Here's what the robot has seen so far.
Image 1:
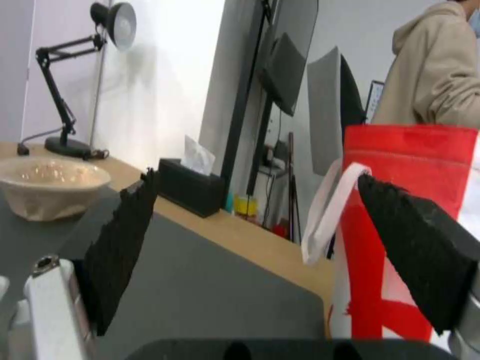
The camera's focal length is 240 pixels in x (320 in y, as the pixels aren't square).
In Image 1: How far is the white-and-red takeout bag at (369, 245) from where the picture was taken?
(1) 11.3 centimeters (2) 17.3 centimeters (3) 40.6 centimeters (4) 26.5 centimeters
(4)
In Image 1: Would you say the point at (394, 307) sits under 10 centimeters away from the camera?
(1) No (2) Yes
(1)
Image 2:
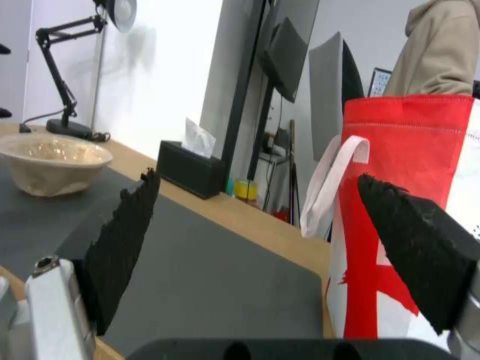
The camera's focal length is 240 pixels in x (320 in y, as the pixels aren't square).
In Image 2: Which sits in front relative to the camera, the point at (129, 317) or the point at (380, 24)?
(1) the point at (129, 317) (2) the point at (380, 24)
(1)
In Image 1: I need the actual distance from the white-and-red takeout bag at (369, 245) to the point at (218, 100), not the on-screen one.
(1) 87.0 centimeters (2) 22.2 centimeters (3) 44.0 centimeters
(1)
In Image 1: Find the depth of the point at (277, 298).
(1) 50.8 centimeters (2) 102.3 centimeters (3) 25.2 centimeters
(1)
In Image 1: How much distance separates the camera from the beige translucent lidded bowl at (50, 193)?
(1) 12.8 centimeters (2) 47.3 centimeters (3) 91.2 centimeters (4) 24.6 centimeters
(2)
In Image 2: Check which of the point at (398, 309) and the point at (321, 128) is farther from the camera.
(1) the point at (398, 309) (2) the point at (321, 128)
(2)
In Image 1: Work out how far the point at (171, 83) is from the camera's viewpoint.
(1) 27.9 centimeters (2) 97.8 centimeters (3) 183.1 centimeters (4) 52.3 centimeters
(2)
